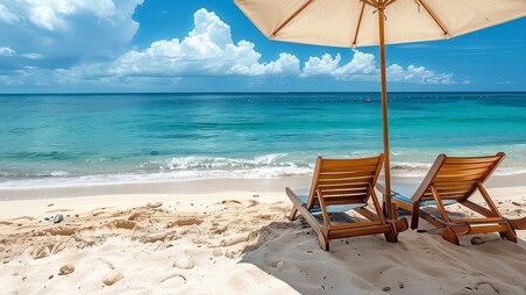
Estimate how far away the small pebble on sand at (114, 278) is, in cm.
321.2
